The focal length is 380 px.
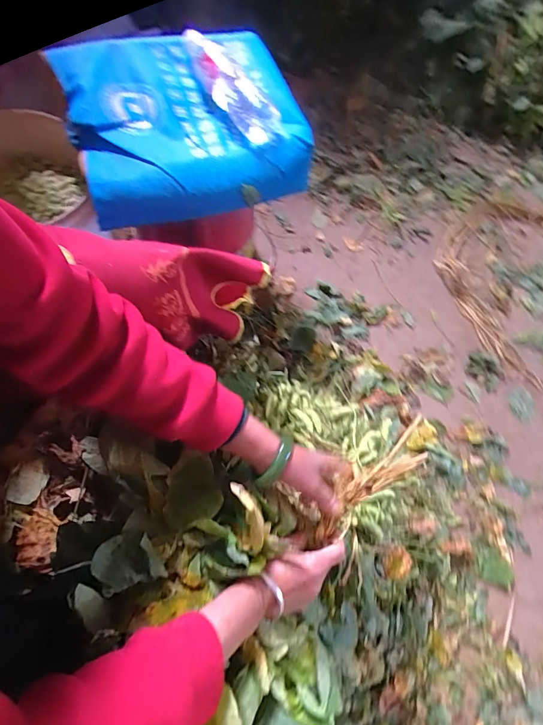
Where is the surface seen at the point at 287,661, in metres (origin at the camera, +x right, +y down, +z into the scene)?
(0.019, 0.336, 0.433)

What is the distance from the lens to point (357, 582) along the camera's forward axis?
1.664ft

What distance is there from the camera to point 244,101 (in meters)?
0.581

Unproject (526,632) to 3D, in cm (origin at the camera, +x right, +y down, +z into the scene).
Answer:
(48.7, 51.5, 73.5)

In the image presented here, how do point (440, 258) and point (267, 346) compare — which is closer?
point (267, 346)

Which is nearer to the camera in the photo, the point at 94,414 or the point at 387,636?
the point at 94,414

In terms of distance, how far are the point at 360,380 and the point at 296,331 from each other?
0.180 m

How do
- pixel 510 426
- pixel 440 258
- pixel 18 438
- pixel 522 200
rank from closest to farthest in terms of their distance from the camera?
1. pixel 18 438
2. pixel 510 426
3. pixel 440 258
4. pixel 522 200

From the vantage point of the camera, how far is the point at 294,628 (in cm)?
44.3

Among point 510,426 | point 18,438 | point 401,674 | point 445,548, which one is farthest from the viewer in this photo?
point 510,426

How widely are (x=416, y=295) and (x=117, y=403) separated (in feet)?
2.761

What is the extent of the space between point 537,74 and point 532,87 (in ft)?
0.113

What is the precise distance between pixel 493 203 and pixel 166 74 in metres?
0.965

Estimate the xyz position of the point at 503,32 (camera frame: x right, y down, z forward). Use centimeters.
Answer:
(62.8, -89.0, 104.1)

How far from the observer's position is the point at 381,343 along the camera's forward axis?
36.37 inches

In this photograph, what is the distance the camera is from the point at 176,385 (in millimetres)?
378

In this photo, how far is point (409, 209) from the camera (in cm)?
107.7

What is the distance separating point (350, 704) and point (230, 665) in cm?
36.3

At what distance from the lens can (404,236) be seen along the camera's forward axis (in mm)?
1051

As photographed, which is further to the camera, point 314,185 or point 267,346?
point 314,185

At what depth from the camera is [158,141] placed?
57.0cm

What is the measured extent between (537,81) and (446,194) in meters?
0.413

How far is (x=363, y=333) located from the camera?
3.063 feet
